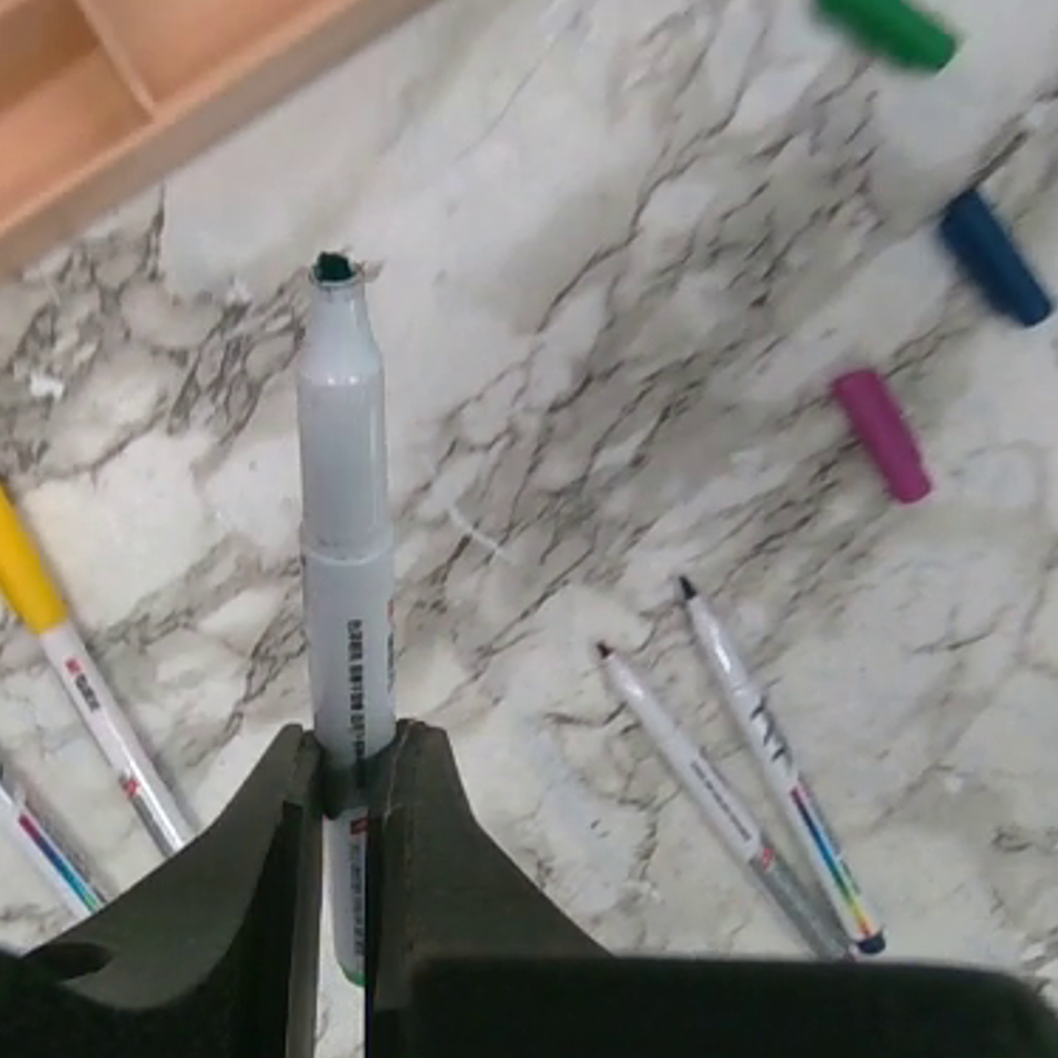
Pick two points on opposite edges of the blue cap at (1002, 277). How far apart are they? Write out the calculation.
Actual size ≈ 4.1 cm
Edges: (953, 203), (1033, 323)
Apparent size = √((1033 − 953)² + (323 − 203)²) = 144 px
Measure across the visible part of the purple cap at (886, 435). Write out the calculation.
Actual size ≈ 4.2 cm
Edges: (849, 373), (923, 497)
Apparent size = √((923 − 849)² + (497 − 373)²) = 144 px
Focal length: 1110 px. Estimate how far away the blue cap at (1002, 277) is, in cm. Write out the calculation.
Distance = focal length × actual size ÷ apparent size = 1110 × 4.1 ÷ 144 = 31.6 cm
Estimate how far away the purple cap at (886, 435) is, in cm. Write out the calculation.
Distance = focal length × actual size ÷ apparent size = 1110 × 4.2 ÷ 144 = 32.4 cm
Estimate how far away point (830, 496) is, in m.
0.318
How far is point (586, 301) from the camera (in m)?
0.299
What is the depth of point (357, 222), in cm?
28.8
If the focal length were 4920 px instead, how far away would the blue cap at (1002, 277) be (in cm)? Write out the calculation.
Distance = focal length × actual size ÷ apparent size = 4920 × 4.1 ÷ 144 = 140.1 cm
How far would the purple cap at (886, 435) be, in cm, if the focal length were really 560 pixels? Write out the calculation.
Distance = focal length × actual size ÷ apparent size = 560 × 4.2 ÷ 144 = 16.3 cm
